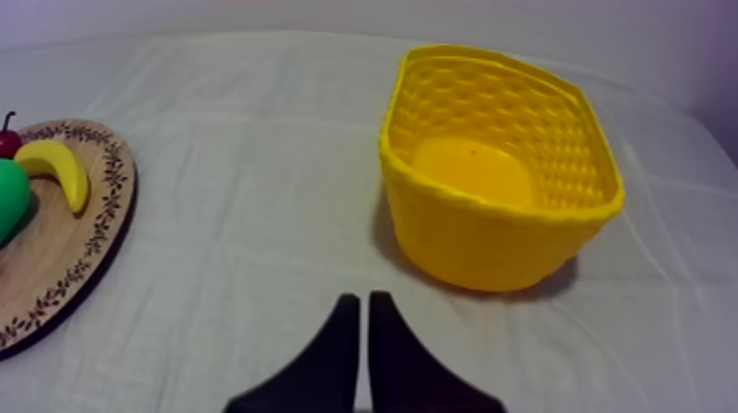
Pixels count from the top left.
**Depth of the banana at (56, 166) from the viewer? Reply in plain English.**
Roughly 31.6 centimetres from the viewpoint.

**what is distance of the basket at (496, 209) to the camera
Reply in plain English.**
24.5 centimetres from the camera.

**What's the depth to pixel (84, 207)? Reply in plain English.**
Pixel (84, 207) sits about 31.9 centimetres away.

